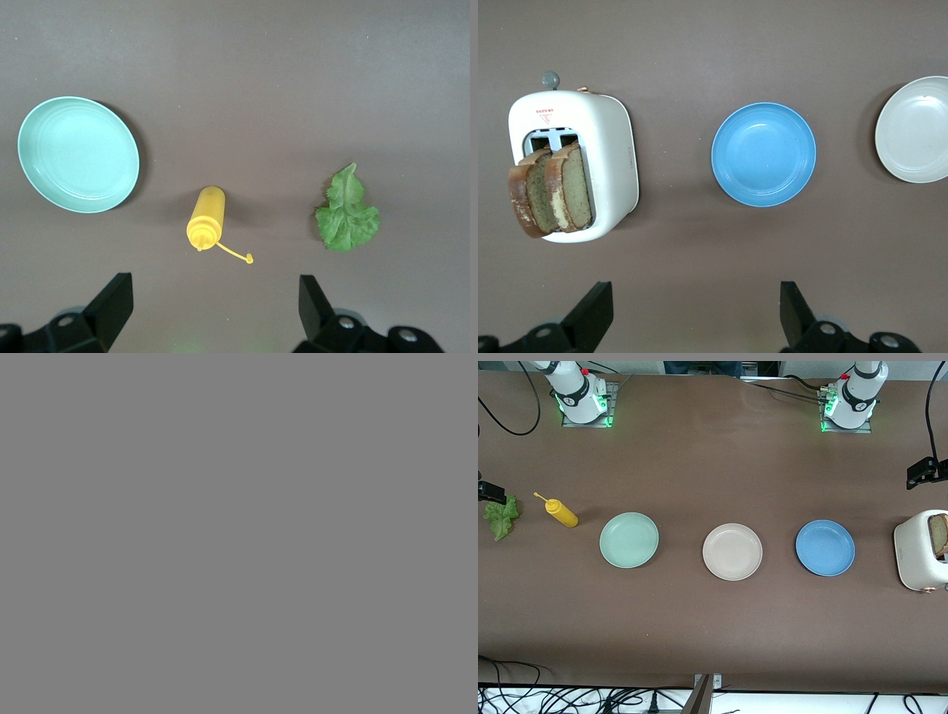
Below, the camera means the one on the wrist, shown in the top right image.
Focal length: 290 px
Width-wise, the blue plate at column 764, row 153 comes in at twenty centimetres.
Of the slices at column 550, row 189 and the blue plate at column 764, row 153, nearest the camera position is the slices.
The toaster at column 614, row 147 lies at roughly forty-five centimetres from the camera.
